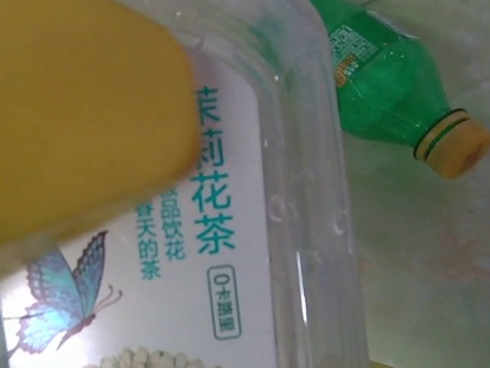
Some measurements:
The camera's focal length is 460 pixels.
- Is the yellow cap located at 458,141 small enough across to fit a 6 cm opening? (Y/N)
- Y
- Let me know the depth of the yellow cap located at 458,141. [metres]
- About 0.218 m from the camera.
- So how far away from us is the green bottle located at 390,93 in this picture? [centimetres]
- Close to 23.4 cm.
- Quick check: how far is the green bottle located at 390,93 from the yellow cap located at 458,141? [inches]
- Best guess: 1.6 in.
